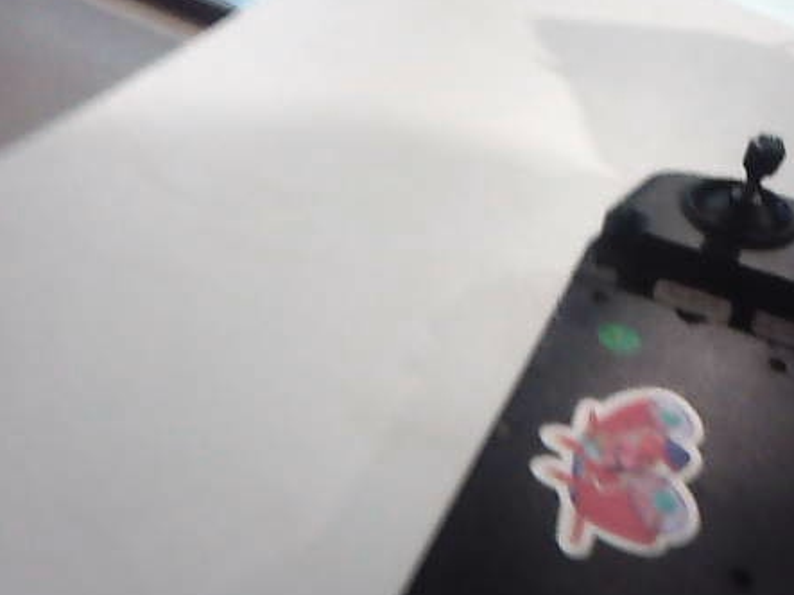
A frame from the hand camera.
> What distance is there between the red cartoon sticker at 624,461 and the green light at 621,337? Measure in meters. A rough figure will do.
Roughly 0.04 m.
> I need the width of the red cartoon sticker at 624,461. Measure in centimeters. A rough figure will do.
Best guess: 4 cm.
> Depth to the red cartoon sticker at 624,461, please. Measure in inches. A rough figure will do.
I'd estimate 7 in.
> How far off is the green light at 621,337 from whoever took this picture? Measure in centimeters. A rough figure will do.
It's about 20 cm away.
